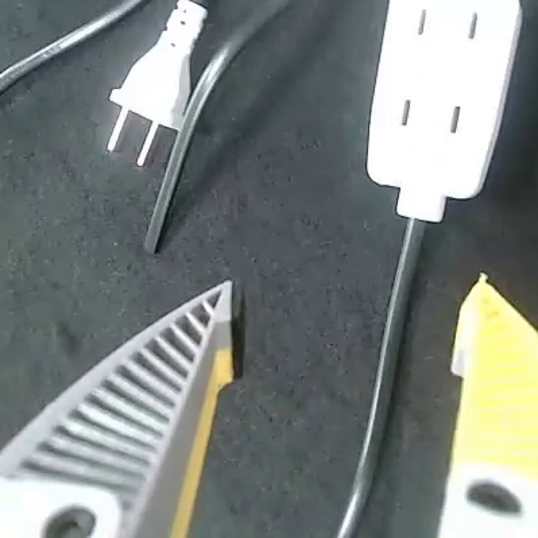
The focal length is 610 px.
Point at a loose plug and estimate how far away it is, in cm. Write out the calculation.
Location: (155, 100)
Endpoints: (136, 64), (188, 101)
Size in the image = √((188 − 136)² + (101 − 64)²) = 64 px
Actual size ≈ 2.0 cm
Distance from the camera = focal length × actual size / size in the image = 610 × 2.0 / 64 = 19.1 cm
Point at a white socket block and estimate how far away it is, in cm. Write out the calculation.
Location: (442, 86)
Endpoints: (375, 87), (504, 110)
Size in the image = √((504 − 375)² + (110 − 87)²) = 131 px
Actual size ≈ 3.1 cm
Distance from the camera = focal length × actual size / size in the image = 610 × 3.1 / 131 = 14.4 cm
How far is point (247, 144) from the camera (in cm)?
18.8
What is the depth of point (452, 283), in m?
0.163
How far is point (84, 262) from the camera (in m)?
0.210
